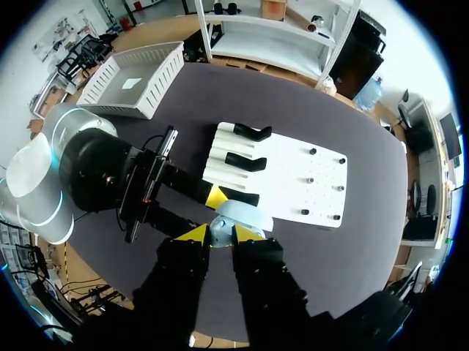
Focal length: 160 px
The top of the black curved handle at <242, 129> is 1.7 inches above the table.
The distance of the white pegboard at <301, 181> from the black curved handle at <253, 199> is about 4.3 inches.
